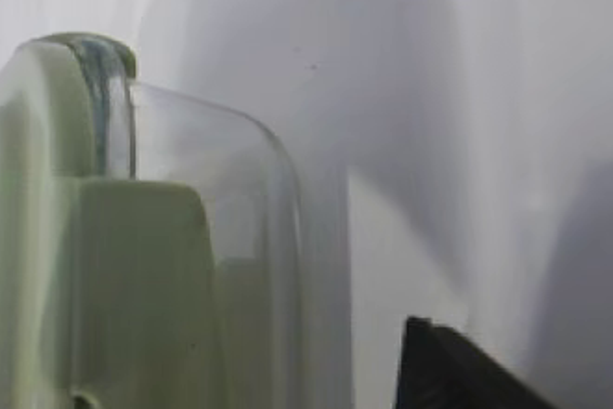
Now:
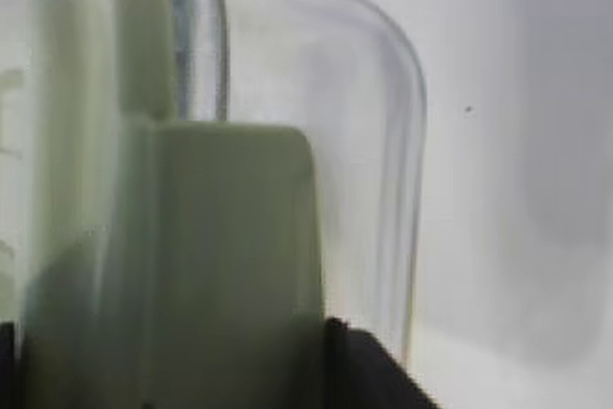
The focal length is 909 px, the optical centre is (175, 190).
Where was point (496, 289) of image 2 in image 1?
hidden
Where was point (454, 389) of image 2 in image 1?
out of view
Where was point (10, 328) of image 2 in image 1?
on the gripper
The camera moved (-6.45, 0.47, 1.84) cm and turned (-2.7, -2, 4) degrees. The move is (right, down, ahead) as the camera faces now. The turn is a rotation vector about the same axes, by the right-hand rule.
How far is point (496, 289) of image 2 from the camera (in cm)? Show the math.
Match in image 1: hidden, so can't triangulate
Estimated depth ≈ 21.4 cm
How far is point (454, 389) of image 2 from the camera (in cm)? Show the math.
Match in image 1: out of view, so can't triangulate
Estimated depth ≈ 22.8 cm
